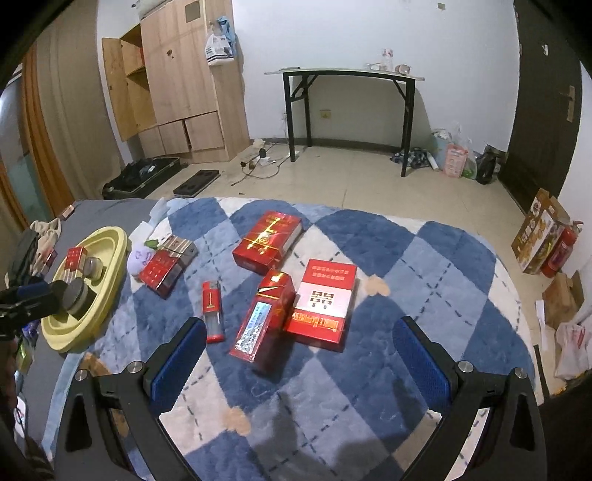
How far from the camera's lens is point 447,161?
1305 millimetres

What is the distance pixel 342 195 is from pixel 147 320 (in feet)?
3.82

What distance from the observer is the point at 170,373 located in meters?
0.07

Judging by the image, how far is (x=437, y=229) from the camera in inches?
11.41

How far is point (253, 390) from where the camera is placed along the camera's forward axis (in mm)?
192

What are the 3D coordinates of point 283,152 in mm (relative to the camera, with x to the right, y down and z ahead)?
(-104, -809, 1702)

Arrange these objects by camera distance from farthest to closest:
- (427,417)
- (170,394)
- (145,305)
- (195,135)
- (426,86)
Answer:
(195,135) > (426,86) > (145,305) > (427,417) > (170,394)

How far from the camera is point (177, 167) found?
1.65 meters

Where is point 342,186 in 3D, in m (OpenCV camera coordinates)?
(0.270, -0.398, 1.304)

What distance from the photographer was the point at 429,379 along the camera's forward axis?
2.56 inches

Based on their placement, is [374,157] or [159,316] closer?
[159,316]

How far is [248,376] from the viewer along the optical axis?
0.20m

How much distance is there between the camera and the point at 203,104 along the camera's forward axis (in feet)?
4.43

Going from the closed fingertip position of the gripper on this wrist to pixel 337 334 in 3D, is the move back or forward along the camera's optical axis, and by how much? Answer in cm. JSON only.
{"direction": "forward", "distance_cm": 7.2}

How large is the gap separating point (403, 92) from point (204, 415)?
187.7 centimetres

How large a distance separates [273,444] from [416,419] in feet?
0.43

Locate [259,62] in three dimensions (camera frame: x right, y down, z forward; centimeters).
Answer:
(-30.4, -153.7, 134.6)

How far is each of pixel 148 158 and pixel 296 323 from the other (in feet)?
7.13

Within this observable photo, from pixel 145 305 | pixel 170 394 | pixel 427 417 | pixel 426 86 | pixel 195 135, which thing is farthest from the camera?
pixel 195 135

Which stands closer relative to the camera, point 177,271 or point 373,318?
point 373,318

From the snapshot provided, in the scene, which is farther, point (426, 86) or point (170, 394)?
point (426, 86)

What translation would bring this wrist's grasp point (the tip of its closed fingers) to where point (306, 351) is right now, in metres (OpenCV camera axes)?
(0.008, 0.061, 0.085)

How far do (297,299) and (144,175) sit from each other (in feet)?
6.00

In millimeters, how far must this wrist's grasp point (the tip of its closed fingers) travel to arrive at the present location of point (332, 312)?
95

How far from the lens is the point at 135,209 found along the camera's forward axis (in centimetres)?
48.1

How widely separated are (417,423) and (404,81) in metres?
1.44

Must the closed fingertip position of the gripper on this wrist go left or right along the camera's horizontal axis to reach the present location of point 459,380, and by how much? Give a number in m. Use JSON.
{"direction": "right", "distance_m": 0.054}
